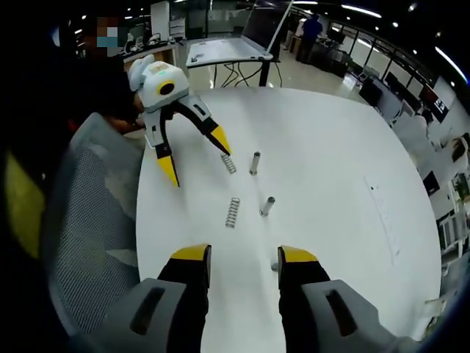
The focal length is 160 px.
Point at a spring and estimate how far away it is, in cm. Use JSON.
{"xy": [230, 220], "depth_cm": 26.5}
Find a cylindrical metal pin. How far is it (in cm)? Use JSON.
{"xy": [253, 170], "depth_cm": 30.9}
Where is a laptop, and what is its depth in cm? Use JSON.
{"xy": [213, 51], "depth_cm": 39.2}
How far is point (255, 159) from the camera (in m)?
0.276
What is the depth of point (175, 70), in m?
0.156
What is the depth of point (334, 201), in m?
0.298
